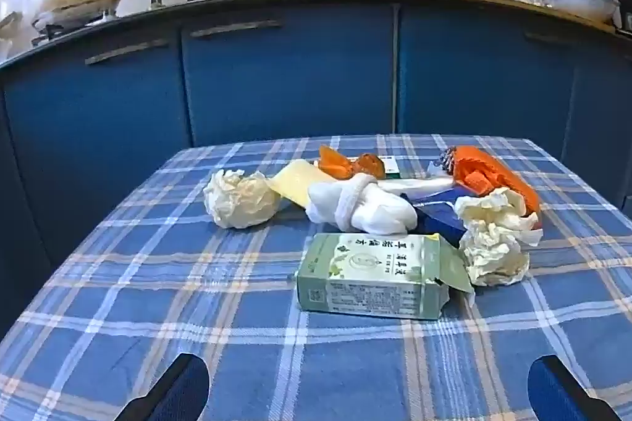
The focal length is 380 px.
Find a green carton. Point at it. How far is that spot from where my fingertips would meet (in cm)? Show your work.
Where the fingertips would meet: pixel (371, 345), depth: about 13.1 cm
Green carton: pixel (357, 274), depth: about 22.1 cm
Ahead = object depth - fingertip depth = 22.1 - 13.1 = 9.0 cm
Right of the fingertips: about -0.8 cm
Down from the fingertips: about -1.8 cm
Distance = sqrt(ahead^2 + right^2 + down^2) = sqrt(9.0^2 + (-0.8)^2 + (-1.8)^2) = 9.2 cm
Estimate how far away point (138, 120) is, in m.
0.55
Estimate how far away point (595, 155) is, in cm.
93.2
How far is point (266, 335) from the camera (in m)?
0.21
